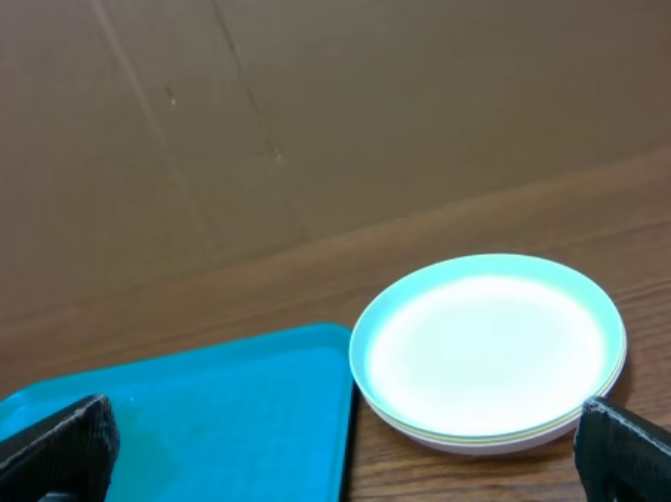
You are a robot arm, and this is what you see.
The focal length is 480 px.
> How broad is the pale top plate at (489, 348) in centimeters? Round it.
approximately 18 cm
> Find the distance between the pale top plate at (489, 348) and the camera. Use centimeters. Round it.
approximately 35 cm
